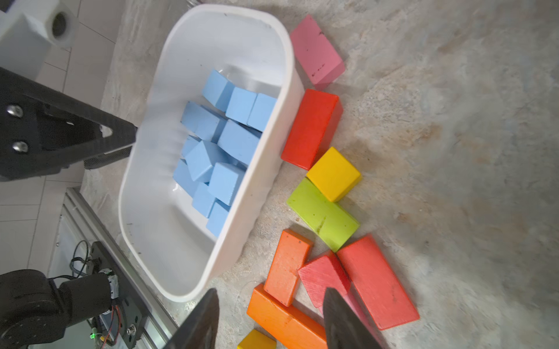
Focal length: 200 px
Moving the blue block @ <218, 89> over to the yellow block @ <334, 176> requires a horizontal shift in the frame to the right.
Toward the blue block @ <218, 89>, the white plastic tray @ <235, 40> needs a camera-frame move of 2.1 centimetres left, 4.1 centimetres down and 1.2 centimetres forward.
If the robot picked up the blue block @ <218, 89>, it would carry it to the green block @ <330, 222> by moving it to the right in the frame.
